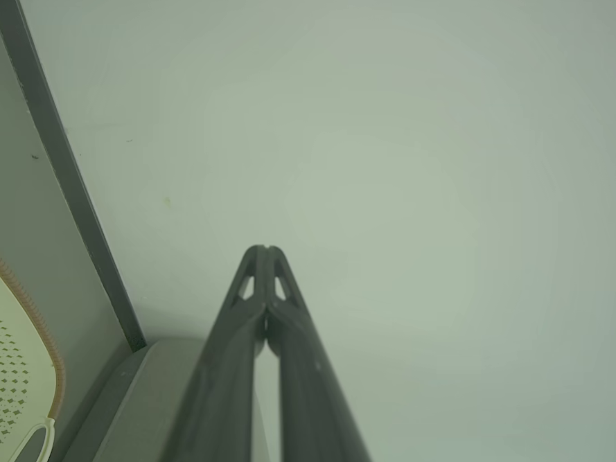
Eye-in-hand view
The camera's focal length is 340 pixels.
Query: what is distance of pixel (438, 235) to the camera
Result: Somewhere near 25.4 inches.
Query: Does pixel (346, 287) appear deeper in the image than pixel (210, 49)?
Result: Yes.
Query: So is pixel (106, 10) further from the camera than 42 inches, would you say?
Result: No.
